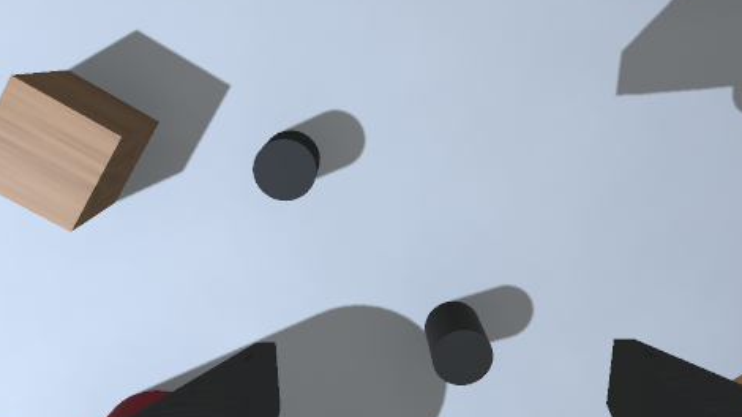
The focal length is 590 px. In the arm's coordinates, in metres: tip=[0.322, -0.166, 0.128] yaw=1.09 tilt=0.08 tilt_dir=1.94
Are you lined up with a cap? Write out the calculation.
Cap: pixel (286, 166)
Spot straight below the gripper: (396, 194)
Gap right in the picture ≈ -0.041 m
Gap up in the picture ≈ 0.017 m
Picture right, in the arm's axes = (cos(yaw), sin(yaw)) = (cos(1.09), sin(1.09)) = (0.462, 0.887)
Picture up, in the arm's axes = (-sin(yaw), cos(yaw)) = (-0.887, 0.462)
Move = gap right × picture right + gap up × picture up = -0.041 × (0.462, 0.887) + 0.017 × (-0.887, 0.462) = (-0.034, -0.029) m
Target = tip + move = (0.322, -0.166) + (-0.034, -0.029) = (0.288, -0.195) m
Distance to move = √((-0.034)² + (-0.029)²) = 0.045 m
Lined up (within 0.02 m)? 0.045 ≥ 0.02, so no
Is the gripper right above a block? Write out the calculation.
Block: pixel (59, 146)
Spot straight below the gripper: (396, 194)
Gap right in the picture ≈ -0.113 m
Gap up in the picture ≈ 0.029 m
Picture right, in the arm's axes = (cos(yaw), sin(yaw)) = (cos(1.09), sin(1.09)) = (0.462, 0.887)
Picture up, in the arm's axes = (-sin(yaw), cos(yaw)) = (-0.887, 0.462)
Move = gap right × picture right + gap up × picture up = -0.113 × (0.462, 0.887) + 0.029 × (-0.887, 0.462) = (-0.078, -0.087) m
Target = tip + move = (0.322, -0.166) + (-0.078, -0.087) = (0.244, -0.253) m
Distance to move = √((-0.078)² + (-0.087)²) = 0.117 m
Lined up (within 0.02 m)? 0.117 ≥ 0.02, so no
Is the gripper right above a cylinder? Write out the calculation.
Cylinder: pixel (458, 343)
Spot straight below the gripper: (396, 194)
Gap right in the picture ≈ 0.023 m
Gap up in the picture ≈ -0.055 m
Picture right, in the arm's axes = (cos(yaw), sin(yaw)) = (cos(1.09), sin(1.09)) = (0.462, 0.887)
Picture up, in the arm's axes = (-sin(yaw), cos(yaw)) = (-0.887, 0.462)
Move = gap right × picture right + gap up × picture up = 0.023 × (0.462, 0.887) + (-0.055) × (-0.887, 0.462) = (0.059, -0.005) m
Target = tip + move = (0.322, -0.166) + (0.059, -0.005) = (0.381, -0.171) m
Distance to move = √(0.059² + (-0.005)²) = 0.059 m
Lined up (within 0.02 m)? 0.059 ≥ 0.02, so no
